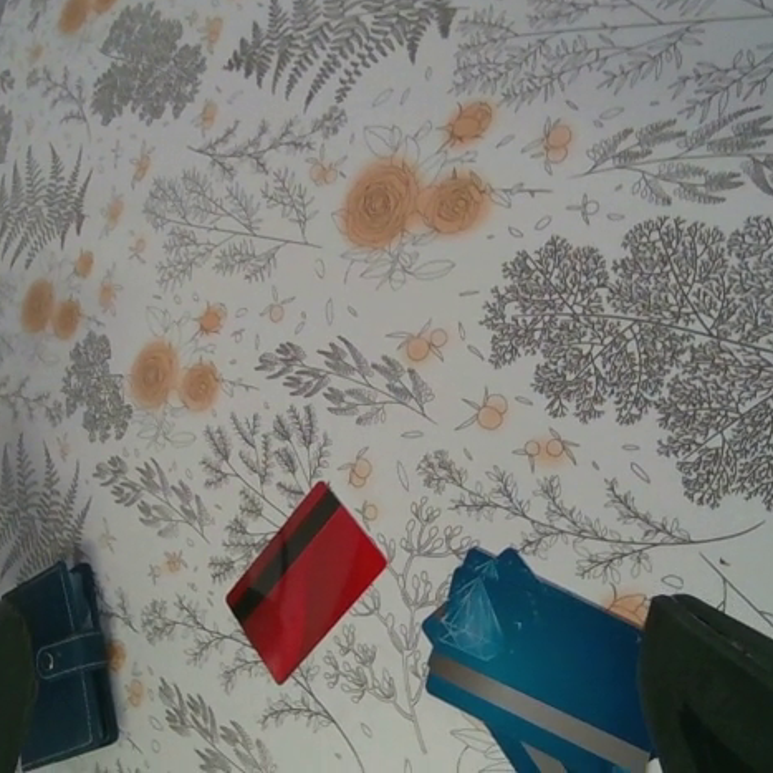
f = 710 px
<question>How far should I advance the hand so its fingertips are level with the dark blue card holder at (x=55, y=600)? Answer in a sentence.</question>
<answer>Along the tool axis, the dark blue card holder at (x=55, y=600) sits beyond the tool tip by 24.5 centimetres.</answer>
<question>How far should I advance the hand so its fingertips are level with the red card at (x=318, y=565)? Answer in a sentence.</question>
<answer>Along the tool axis, the red card at (x=318, y=565) sits beyond the tool tip by 19.3 centimetres.</answer>
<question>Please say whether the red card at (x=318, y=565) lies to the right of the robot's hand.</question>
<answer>No</answer>
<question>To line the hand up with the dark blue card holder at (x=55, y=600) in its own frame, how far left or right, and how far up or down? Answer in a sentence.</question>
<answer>The sideways and vertical offset from the gripper's axis to the dark blue card holder at (x=55, y=600) is 17.0 centimetres left and 22.3 centimetres down.</answer>
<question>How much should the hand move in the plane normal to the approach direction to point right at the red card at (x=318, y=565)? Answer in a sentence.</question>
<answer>To line the gripper up with the red card at (x=318, y=565) in its own frame, it should move 1.2 centimetres left and 15.0 centimetres down.</answer>
